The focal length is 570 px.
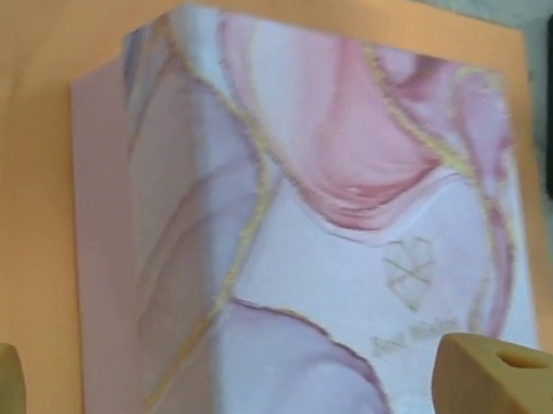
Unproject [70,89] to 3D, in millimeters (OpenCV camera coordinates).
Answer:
(-65, -37, 172)

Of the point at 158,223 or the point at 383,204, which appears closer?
the point at 158,223

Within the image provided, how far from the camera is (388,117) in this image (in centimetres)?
17.2

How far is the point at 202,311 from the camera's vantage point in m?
0.124

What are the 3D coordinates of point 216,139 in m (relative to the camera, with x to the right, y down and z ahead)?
(-0.013, -0.015, 0.125)

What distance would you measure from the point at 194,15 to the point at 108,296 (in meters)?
0.080

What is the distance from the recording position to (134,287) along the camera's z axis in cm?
14.5

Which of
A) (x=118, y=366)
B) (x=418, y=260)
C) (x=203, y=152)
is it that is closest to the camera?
(x=203, y=152)

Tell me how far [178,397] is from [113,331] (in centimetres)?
3.4

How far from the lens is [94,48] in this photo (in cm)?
17.9

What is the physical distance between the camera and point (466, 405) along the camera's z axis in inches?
3.51

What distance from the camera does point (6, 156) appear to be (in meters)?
0.158

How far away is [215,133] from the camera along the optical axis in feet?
0.410

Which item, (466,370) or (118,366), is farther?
(118,366)

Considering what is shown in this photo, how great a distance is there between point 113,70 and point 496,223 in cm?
14.5

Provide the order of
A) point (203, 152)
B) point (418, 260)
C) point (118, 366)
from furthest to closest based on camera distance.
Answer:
point (418, 260) → point (118, 366) → point (203, 152)

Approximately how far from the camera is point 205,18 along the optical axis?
125 mm

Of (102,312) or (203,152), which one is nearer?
(203,152)

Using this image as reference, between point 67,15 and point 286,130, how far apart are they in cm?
8.8

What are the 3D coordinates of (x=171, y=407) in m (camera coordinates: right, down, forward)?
(-0.024, 0.046, 0.132)

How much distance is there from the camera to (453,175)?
0.195 m

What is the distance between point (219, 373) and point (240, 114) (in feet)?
0.187
